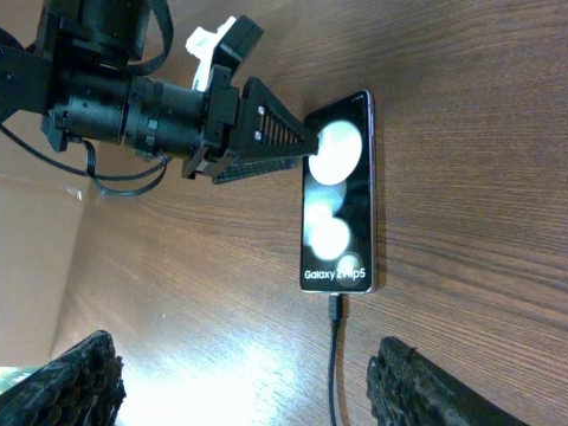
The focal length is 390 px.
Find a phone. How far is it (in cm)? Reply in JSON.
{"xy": [337, 255], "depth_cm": 30.8}
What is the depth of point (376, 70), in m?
0.322
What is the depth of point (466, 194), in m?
0.246
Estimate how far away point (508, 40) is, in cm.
24.5
